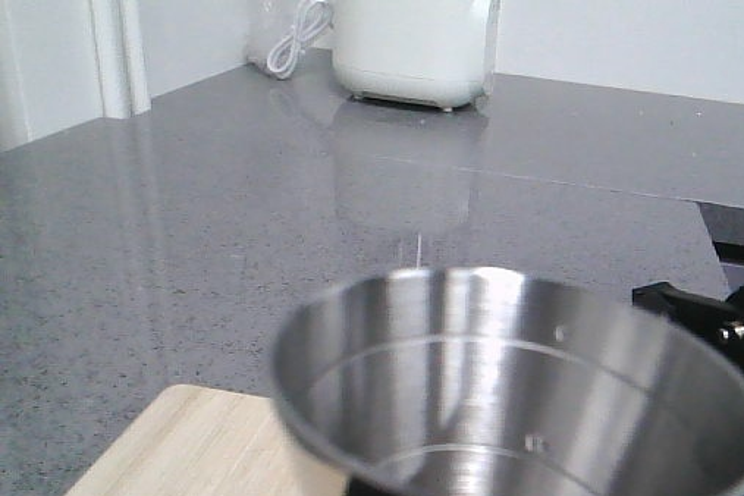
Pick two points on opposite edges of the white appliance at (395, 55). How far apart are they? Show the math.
Physical size ≈ 20.5 cm
Endpoints: (333, 55), (493, 55)
Apparent size = 493 - 333 = 160 px
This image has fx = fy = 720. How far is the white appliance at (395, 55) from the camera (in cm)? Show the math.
Depth = focal length · physical size / apparent size = 720 · 20.5 / 160 = 92.2 cm
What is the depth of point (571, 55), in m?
1.21
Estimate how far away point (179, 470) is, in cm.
28.7
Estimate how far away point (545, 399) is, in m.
0.10
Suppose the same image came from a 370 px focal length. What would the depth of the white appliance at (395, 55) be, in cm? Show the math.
Depth = focal length · physical size / apparent size = 370 · 20.5 / 160 = 47.4 cm
